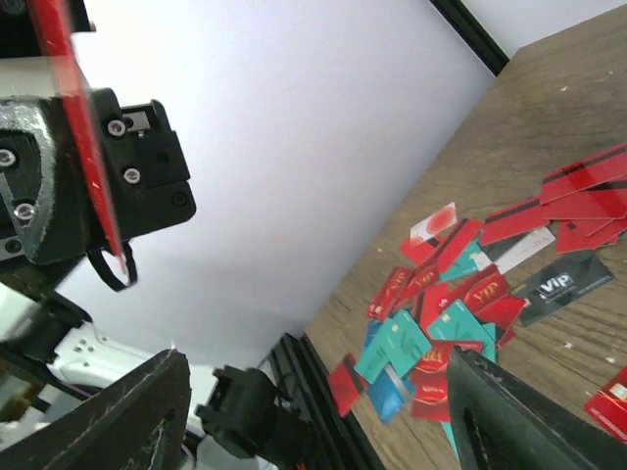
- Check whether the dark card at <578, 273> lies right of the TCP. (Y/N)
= Y
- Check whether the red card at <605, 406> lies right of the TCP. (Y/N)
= Y
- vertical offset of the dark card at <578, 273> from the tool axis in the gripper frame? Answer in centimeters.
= 10.8 down
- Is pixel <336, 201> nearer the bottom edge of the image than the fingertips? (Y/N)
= N
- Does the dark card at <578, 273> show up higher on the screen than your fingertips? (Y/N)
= Y
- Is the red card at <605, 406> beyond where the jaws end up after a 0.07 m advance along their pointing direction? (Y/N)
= Y
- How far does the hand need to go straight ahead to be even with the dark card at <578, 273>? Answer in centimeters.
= 23.1
